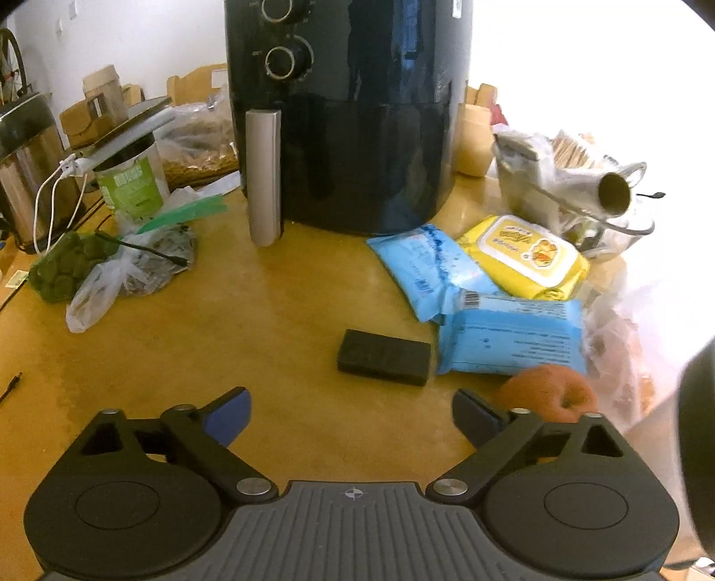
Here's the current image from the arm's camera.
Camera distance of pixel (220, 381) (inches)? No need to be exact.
About 10 in.

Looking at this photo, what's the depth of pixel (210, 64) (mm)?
About 639 mm.

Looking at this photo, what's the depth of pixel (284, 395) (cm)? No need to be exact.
About 24 cm.

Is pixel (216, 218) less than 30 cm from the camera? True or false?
False.

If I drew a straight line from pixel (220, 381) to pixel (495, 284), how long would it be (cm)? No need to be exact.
About 25 cm.

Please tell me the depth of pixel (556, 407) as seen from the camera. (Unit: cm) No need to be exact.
About 16 cm.

